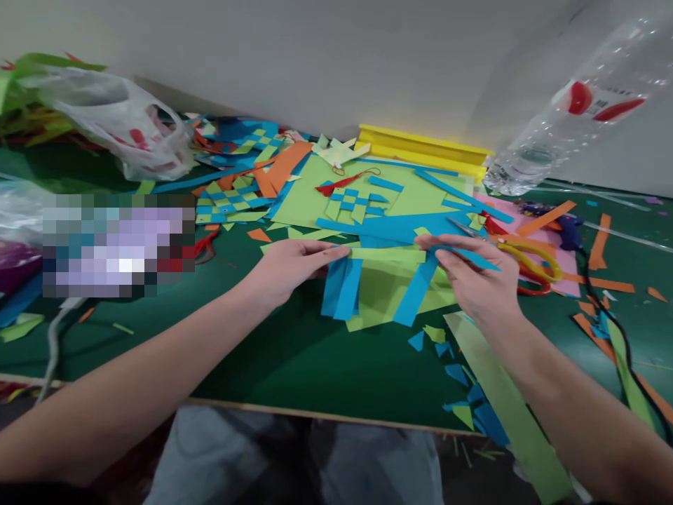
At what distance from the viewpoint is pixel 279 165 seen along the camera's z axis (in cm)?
40.5

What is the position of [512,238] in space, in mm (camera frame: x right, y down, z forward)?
(291, -30, 325)

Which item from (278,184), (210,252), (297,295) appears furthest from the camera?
(278,184)

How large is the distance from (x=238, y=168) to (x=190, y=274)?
0.804 feet

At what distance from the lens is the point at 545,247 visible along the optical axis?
315mm

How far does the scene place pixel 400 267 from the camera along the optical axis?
0.290 metres

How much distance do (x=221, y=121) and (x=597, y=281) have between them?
75.3 cm

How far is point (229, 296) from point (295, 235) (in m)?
0.154

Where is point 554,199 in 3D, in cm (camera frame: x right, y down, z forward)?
(44.9, -14.3, 39.5)

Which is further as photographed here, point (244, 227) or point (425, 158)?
point (425, 158)

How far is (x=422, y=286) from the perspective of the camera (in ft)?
0.700

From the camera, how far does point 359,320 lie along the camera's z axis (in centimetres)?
25.3

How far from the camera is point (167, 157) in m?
0.365

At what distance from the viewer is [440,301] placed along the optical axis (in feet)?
0.872

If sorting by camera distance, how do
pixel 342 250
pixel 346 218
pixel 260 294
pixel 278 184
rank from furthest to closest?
pixel 278 184, pixel 346 218, pixel 342 250, pixel 260 294

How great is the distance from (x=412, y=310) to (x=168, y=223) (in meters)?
0.338

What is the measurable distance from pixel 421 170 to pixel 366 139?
0.450 feet

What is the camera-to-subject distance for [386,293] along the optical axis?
0.899ft

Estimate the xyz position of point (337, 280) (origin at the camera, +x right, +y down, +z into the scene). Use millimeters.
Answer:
(3, 42, 249)

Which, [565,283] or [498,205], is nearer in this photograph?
[565,283]

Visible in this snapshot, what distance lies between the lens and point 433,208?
354 millimetres

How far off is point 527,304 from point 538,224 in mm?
207

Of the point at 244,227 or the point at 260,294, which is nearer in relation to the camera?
the point at 260,294
